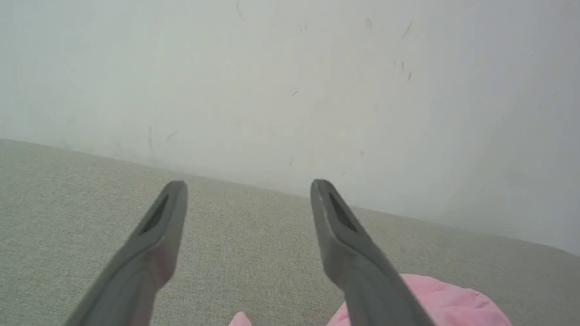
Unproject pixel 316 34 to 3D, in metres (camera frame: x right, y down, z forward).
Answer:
(0.043, -0.207, 0.502)

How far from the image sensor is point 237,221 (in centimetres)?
36.4

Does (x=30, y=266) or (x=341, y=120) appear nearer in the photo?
(x=30, y=266)

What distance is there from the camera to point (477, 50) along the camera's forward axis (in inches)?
21.05

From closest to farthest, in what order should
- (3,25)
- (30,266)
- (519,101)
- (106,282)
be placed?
(106,282) < (30,266) < (3,25) < (519,101)

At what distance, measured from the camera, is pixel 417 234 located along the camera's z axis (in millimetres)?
459

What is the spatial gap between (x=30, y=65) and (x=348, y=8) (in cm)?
53.7

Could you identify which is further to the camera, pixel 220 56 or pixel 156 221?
pixel 220 56

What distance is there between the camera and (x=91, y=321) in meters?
0.055

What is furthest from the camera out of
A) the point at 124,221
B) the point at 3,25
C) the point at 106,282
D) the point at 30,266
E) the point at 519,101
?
the point at 519,101

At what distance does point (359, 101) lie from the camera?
0.563 metres

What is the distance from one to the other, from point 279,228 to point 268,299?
0.109 meters

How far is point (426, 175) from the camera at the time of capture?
648mm

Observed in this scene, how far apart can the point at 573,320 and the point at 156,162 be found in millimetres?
634

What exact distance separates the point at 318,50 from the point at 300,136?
0.509ft

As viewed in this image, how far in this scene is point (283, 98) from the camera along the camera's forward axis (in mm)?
551

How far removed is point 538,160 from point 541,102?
0.124 meters

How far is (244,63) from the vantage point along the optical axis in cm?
51.6

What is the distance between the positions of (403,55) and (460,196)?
0.325 meters

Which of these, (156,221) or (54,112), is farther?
(54,112)

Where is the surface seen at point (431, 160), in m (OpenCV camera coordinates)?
(0.268, -0.006, 0.632)

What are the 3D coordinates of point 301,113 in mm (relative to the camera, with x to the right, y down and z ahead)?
(20, -89, 566)

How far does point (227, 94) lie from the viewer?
0.540m
